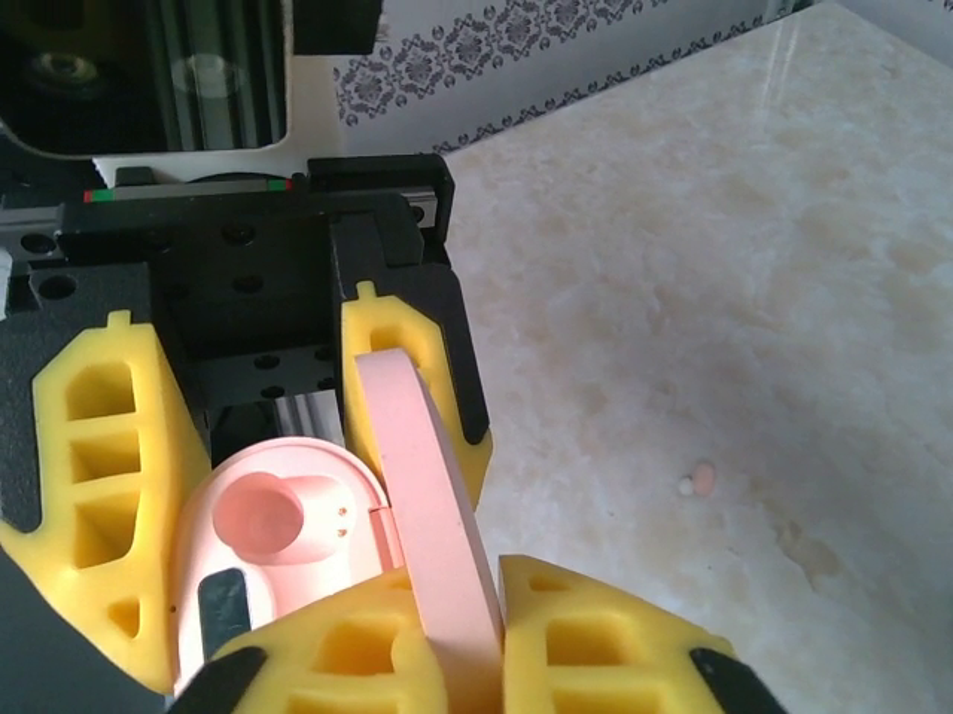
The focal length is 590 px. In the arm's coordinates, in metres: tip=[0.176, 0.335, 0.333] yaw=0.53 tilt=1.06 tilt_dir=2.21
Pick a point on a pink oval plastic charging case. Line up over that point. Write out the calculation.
Pink oval plastic charging case: at (292, 513)
Where the gripper would land: (480, 584)
Error right in the image ≈ -0.035 m
Error up in the image ≈ 0.014 m
Image right, in the arm's axes = (cos(yaw), sin(yaw)) = (cos(0.53), sin(0.53)) = (0.863, 0.506)
Image up, in the arm's axes = (-sin(yaw), cos(yaw)) = (-0.506, 0.863)
Move = error right × image right + error up × image up = -0.035 × (0.863, 0.506) + 0.014 × (-0.506, 0.863) = (-0.037, -0.006) m
Target = tip + move = (0.176, 0.335) + (-0.037, -0.006) = (0.139, 0.329) m
Length of the move = √((-0.037)² + (-0.006)²) = 0.037 m
Lined up before the move (within 0.02 m)? 0.037 ≥ 0.02, so no
